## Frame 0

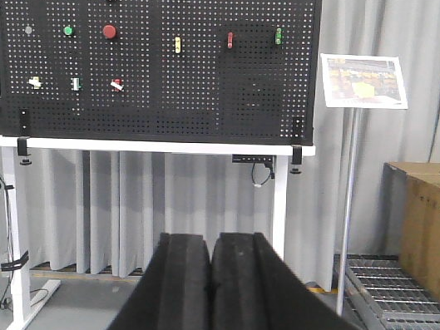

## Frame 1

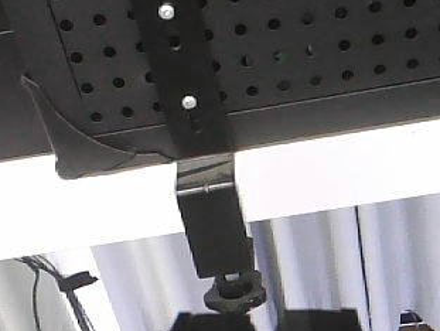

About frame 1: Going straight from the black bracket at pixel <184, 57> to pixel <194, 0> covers 0.03 meters.
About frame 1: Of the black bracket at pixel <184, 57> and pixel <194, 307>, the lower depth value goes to the black bracket at pixel <184, 57>.
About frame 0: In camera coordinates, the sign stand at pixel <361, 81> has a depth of 1.51 meters.
